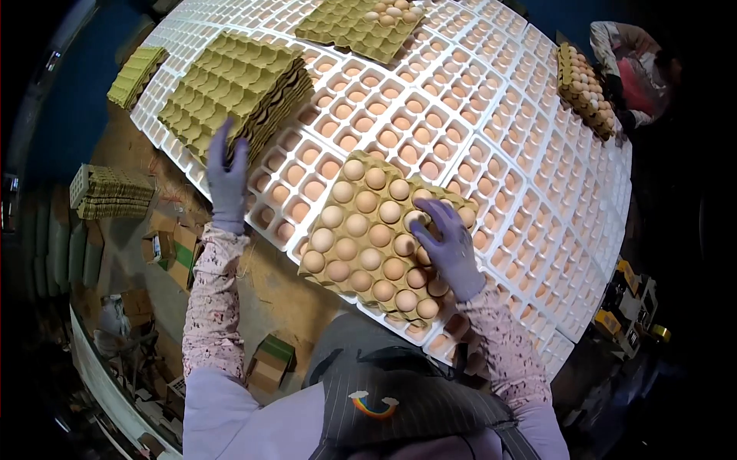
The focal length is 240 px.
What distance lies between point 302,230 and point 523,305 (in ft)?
1.895

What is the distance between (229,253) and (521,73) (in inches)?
34.37

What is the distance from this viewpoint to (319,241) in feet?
1.440

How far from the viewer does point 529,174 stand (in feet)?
1.562

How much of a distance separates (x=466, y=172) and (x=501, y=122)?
20.2cm

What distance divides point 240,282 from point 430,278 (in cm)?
133.1

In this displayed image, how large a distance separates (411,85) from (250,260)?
1.317m

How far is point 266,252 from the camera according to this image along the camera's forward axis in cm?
133.4

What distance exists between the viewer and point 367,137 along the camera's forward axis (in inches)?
19.21

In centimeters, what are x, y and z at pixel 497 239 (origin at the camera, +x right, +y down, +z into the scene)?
(32.0, 2.9, 47.5)

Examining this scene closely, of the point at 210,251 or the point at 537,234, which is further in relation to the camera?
the point at 537,234

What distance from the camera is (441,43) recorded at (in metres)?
0.506

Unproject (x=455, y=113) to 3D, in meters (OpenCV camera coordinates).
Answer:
(0.232, -0.270, 0.484)

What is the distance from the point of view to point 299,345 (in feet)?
4.325

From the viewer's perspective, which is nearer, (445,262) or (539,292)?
(445,262)

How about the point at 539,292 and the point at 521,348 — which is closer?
the point at 521,348

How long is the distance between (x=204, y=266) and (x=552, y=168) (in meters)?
0.828

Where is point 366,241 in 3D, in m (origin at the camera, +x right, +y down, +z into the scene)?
(0.015, 0.029, 0.451)

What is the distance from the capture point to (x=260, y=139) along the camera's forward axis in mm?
444

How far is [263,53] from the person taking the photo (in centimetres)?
35.1

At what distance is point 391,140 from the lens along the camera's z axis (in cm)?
51.2
